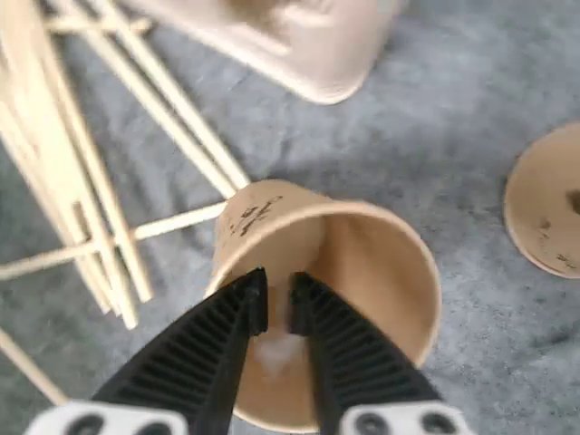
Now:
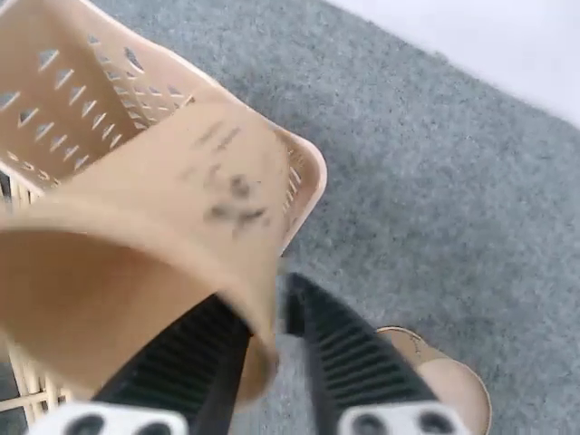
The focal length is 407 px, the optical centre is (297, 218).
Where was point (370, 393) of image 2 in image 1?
on the gripper
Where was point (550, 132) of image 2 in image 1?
out of view
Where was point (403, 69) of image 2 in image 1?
out of view
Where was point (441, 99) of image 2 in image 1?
out of view
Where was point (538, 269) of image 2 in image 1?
out of view
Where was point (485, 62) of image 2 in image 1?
out of view
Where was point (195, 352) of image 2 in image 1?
on the gripper
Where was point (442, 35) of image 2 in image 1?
out of view
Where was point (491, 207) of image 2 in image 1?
out of view
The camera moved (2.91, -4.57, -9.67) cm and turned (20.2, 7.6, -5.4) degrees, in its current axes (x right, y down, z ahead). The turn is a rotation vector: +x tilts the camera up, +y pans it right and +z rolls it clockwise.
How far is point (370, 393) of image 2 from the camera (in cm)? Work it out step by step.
In image 1: it moves with the camera, so can't triangulate
Depth by eye ≈ 8.5 cm
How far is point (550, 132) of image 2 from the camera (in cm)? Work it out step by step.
In image 1: out of view, so can't triangulate
Depth by eye ≈ 37.0 cm
